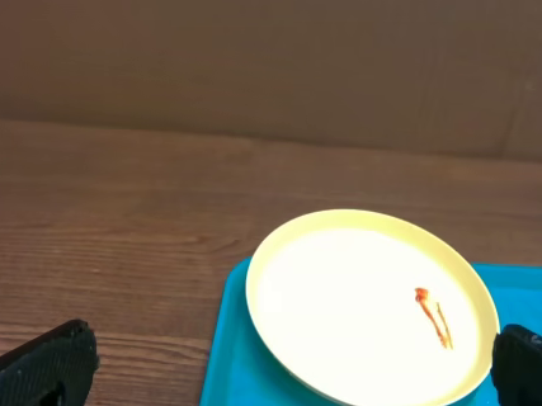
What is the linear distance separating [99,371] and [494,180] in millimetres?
511

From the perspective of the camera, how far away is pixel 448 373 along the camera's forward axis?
273mm

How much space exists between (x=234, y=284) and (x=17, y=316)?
6.28 inches

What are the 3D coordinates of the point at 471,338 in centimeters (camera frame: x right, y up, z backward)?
(14.7, -9.9, -29.4)

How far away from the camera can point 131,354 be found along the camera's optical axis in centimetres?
29.0

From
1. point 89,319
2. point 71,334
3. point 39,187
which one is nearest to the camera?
point 71,334

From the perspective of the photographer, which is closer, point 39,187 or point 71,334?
point 71,334

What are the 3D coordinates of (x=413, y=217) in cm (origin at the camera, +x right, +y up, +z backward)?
(16.0, -1.6, -45.4)

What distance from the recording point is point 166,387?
0.269 m

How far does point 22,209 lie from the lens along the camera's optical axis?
433 mm

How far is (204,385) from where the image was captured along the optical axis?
257 millimetres

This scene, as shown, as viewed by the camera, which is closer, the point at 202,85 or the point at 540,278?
the point at 540,278

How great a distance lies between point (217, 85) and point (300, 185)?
0.197 m

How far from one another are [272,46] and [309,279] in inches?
13.51

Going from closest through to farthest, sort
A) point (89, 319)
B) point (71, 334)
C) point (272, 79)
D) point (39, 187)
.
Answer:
1. point (71, 334)
2. point (89, 319)
3. point (39, 187)
4. point (272, 79)

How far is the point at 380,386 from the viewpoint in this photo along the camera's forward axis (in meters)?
0.265

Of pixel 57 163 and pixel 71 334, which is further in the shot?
pixel 57 163

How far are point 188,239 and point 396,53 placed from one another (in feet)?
1.205

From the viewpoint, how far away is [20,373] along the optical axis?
73mm

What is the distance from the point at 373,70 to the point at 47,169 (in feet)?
1.422

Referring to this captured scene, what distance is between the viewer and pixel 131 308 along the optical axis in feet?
1.066

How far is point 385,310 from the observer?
318mm

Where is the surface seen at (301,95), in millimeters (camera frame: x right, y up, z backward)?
(44, 152, -581)
